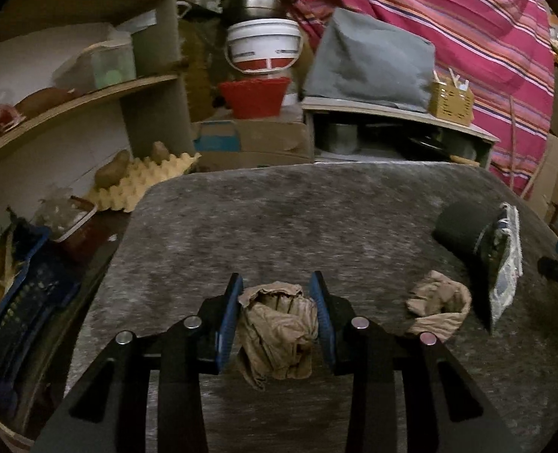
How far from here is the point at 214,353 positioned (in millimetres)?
64

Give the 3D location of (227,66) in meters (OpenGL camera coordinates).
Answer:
(-0.208, 0.652, -0.765)

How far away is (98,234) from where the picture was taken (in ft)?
1.243

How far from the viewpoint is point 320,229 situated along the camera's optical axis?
0.254 m

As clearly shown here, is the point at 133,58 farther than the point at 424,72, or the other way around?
the point at 424,72

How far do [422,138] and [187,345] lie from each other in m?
0.929

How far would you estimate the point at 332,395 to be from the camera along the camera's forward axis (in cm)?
12.1

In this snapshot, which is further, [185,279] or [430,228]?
[430,228]

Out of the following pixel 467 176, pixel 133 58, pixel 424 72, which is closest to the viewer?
pixel 467 176

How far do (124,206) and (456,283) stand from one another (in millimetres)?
613

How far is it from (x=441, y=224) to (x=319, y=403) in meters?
0.220

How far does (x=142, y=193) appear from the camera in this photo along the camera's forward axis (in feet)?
1.612

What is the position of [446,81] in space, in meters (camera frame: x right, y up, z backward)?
(0.606, 0.517, -0.543)

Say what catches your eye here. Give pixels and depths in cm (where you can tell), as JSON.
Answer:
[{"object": "grey furry table", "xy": [275, 215], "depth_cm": 27.5}, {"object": "blue crate", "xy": [19, 294]}, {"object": "silver printed snack bag", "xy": [505, 272]}, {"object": "crumpled brown paper wad", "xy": [275, 332], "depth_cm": 8.8}, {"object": "egg tray", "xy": [139, 178], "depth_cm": 54.7}]

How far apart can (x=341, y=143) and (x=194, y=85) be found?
1.849 feet

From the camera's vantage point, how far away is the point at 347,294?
0.612ft

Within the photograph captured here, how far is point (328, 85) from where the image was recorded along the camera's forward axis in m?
0.764

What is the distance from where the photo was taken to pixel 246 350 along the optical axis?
9.0cm
